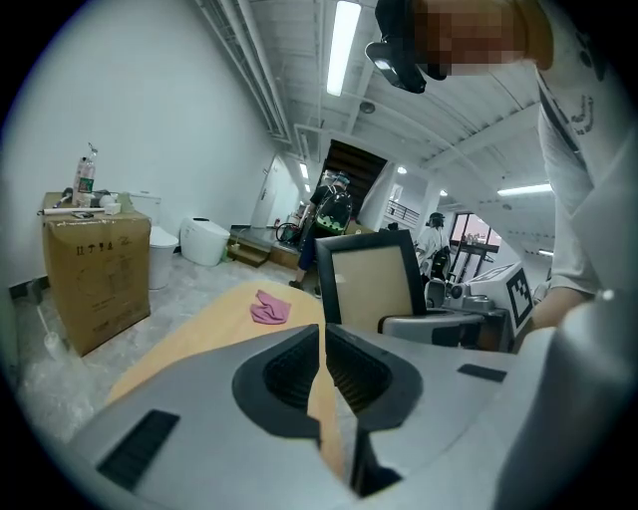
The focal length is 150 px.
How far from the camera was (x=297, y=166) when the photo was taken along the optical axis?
450.2cm

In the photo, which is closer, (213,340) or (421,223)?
(213,340)

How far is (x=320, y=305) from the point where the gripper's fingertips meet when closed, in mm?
755

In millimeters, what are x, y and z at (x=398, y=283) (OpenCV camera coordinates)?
(79, 33, 147)

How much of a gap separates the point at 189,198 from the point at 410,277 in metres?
2.29

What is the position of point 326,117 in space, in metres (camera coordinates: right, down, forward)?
(0.068, -2.436, 2.179)

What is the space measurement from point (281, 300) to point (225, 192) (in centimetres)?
236.2

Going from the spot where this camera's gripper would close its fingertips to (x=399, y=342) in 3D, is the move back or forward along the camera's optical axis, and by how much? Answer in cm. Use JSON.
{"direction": "back", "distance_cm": 4.3}

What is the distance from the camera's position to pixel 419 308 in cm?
14.1

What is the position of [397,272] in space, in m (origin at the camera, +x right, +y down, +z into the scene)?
(0.079, 0.022, 0.149)

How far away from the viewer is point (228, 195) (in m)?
2.27

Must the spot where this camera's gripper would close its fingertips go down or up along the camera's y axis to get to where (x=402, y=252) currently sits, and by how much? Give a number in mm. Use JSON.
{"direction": "up", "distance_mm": 53}

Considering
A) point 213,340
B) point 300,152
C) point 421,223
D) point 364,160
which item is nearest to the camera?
point 213,340

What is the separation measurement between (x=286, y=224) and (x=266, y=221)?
157.6 cm

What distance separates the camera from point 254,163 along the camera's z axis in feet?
8.74

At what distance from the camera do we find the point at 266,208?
4.25m

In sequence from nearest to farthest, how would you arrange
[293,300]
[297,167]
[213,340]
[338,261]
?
[338,261] → [213,340] → [293,300] → [297,167]

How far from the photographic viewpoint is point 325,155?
131.87 inches

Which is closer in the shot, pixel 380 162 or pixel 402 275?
pixel 402 275

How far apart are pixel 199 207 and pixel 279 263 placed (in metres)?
1.54

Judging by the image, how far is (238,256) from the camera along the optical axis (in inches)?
83.02

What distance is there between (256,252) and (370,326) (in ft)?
8.42

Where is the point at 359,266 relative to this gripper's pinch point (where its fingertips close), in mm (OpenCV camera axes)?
(29, -39, 39)

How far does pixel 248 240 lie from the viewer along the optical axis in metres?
2.60

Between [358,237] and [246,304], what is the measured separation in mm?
611

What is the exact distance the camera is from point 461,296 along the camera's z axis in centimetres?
14.6

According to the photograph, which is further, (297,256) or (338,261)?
(297,256)
